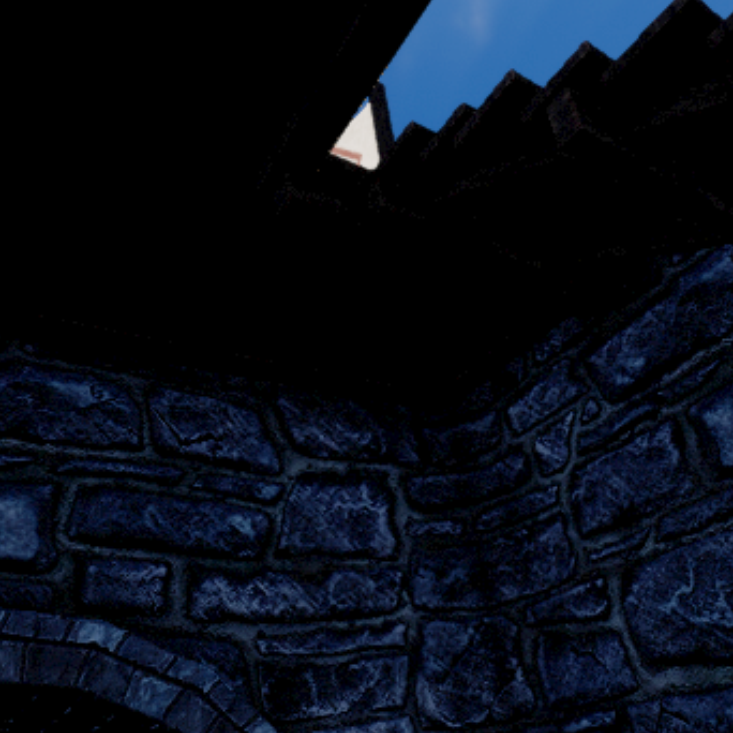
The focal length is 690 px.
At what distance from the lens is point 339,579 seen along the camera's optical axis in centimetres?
403

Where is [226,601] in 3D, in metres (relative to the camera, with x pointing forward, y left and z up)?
(3.65, 0.72, -1.25)

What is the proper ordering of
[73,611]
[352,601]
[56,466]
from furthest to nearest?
[352,601], [56,466], [73,611]

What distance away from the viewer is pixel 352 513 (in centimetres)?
433

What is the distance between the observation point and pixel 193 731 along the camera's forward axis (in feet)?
10.3

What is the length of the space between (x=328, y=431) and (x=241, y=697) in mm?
1741

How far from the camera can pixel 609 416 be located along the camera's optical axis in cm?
392

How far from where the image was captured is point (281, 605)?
378cm

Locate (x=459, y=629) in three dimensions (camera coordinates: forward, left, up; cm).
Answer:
(423, -60, -170)

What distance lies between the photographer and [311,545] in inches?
160

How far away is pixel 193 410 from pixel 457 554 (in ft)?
6.29

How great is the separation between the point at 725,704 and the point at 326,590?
221 centimetres

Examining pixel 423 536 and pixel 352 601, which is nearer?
pixel 352 601

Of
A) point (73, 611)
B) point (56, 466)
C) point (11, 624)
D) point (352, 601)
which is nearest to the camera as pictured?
point (11, 624)

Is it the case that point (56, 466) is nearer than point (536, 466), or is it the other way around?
point (56, 466)

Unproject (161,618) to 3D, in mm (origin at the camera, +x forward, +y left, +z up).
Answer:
(3453, 993, -1261)

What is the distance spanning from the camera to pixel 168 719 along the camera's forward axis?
3.13m

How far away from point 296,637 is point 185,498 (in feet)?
3.19

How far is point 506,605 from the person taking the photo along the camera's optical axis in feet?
14.0

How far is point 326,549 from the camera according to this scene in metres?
4.10

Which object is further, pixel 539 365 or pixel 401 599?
pixel 539 365

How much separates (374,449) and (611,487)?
1.64m

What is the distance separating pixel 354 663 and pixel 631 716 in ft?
5.11
